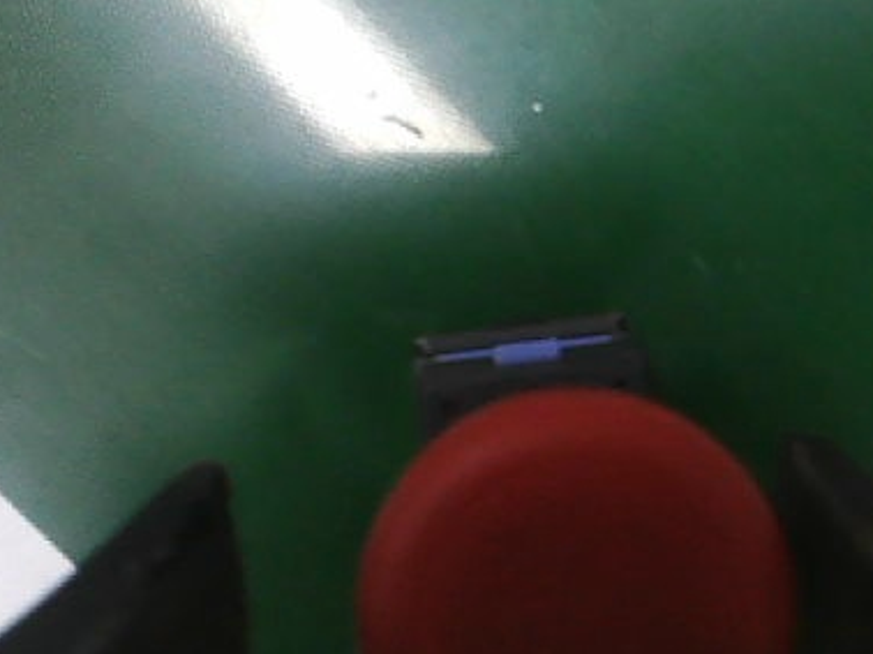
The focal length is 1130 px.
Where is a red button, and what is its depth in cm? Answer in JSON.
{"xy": [576, 592], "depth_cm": 10.8}
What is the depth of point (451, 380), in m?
0.138
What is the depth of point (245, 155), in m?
0.168
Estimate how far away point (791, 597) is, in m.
0.106
